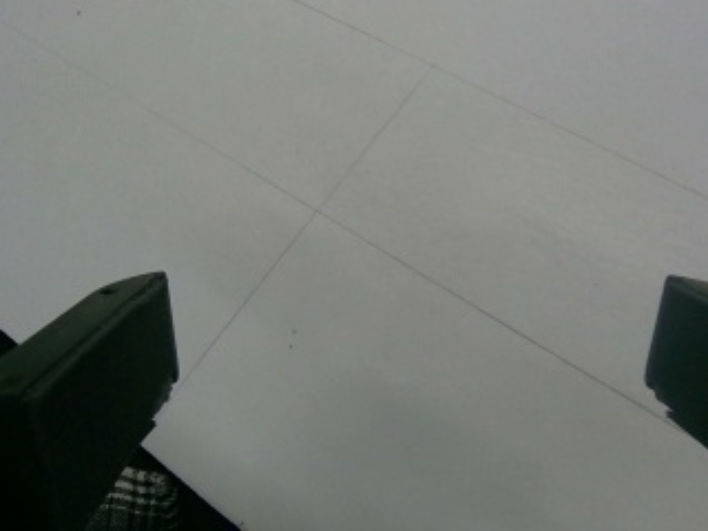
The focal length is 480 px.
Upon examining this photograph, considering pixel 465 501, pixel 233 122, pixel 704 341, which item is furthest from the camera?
pixel 233 122

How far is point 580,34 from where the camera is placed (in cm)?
23.1

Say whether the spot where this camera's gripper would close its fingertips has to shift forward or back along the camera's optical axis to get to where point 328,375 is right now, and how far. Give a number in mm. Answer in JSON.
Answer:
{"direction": "forward", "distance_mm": 66}

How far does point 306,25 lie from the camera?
0.241m

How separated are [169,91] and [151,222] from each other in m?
0.069

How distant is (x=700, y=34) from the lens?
8.94 inches

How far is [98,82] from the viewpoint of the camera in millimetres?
234

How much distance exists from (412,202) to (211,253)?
86 millimetres

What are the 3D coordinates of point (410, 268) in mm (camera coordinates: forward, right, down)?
(192, 23, 1)

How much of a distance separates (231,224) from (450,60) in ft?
0.424

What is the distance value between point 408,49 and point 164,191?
0.434 feet

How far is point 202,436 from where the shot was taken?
0.566ft

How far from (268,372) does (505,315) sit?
0.303 feet

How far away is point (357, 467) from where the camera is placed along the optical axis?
0.166m

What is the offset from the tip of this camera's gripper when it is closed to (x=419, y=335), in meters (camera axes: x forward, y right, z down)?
(0.070, 0.014, 0.018)

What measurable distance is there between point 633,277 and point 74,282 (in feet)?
0.736

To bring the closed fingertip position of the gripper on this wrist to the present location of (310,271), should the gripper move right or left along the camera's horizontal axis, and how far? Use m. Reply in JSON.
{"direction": "left", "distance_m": 0.028}

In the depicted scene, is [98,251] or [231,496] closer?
[231,496]

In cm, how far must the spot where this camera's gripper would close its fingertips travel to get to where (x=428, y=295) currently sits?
7.7

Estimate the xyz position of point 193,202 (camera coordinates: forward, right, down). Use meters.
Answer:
(0.207, -0.069, -0.027)

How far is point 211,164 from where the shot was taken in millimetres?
214

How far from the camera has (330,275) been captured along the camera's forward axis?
19.2cm

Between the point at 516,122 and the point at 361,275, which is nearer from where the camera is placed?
the point at 361,275

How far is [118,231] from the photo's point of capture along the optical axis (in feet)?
0.669

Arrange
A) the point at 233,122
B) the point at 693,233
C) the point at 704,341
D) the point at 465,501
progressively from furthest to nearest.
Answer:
1. the point at 233,122
2. the point at 693,233
3. the point at 465,501
4. the point at 704,341

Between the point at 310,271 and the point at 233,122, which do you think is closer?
the point at 310,271

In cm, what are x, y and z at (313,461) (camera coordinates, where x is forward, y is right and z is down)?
(16.8, -1.4, 6.9)
